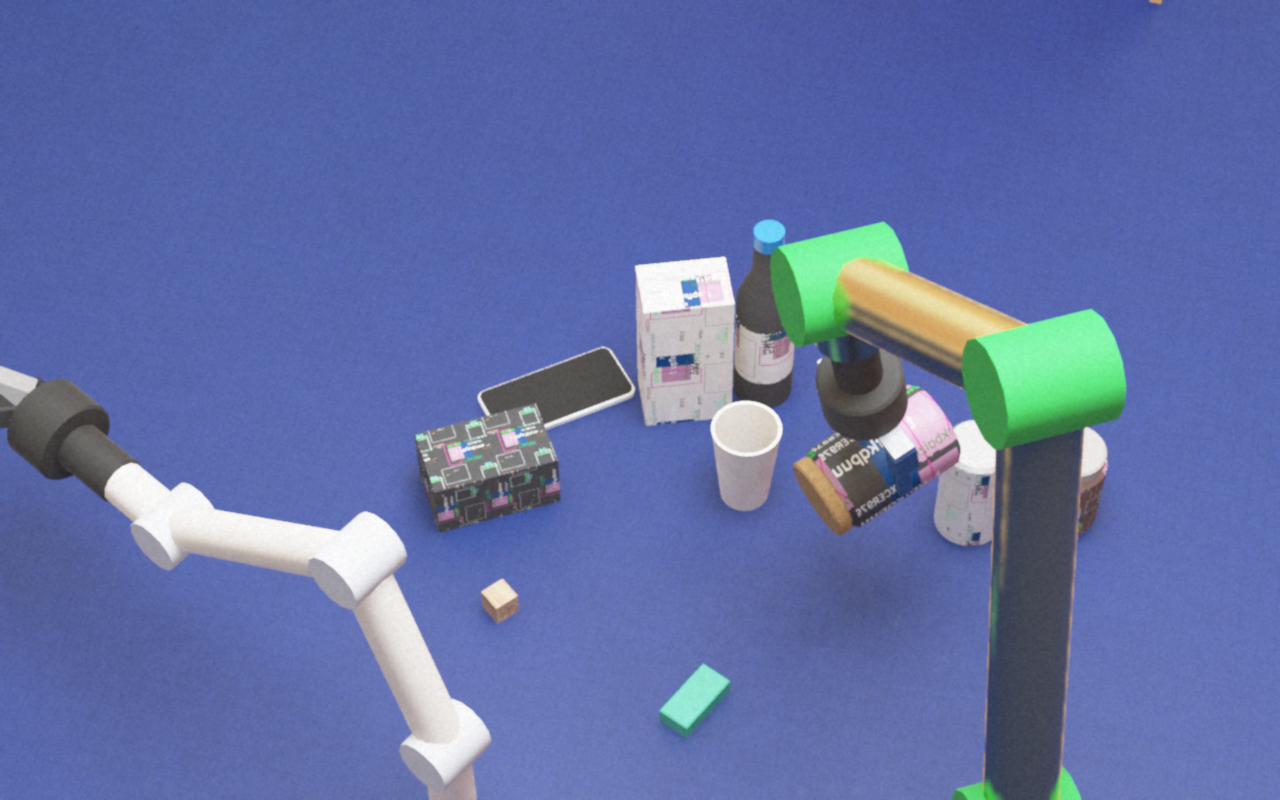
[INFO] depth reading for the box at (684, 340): 2.26 m
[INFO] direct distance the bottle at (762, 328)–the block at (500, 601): 0.38 m
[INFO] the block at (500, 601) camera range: 2.18 m
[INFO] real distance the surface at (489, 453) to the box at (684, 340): 0.22 m
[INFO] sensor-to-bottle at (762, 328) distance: 2.27 m
